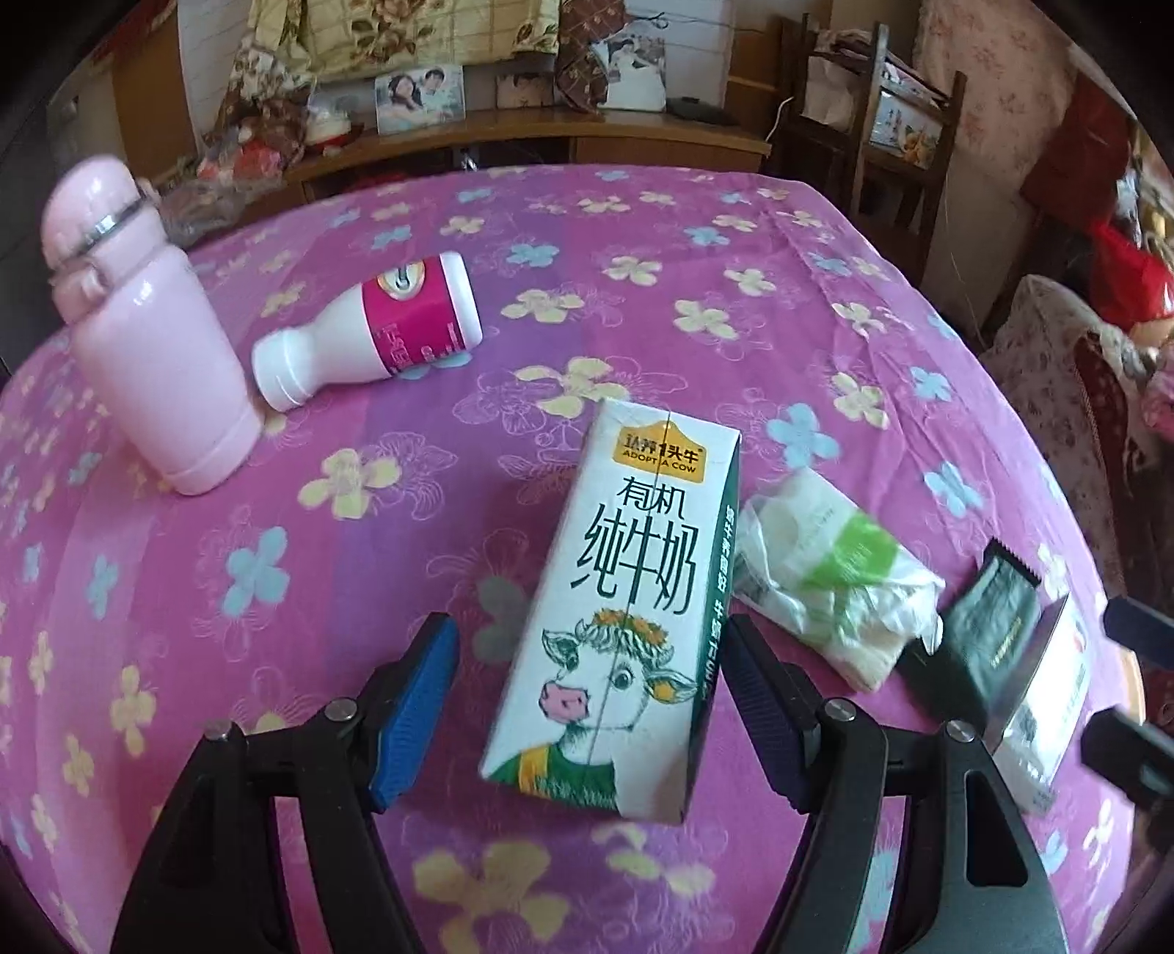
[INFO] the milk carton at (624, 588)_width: 45mm.
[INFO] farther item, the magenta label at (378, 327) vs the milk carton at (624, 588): The magenta label.
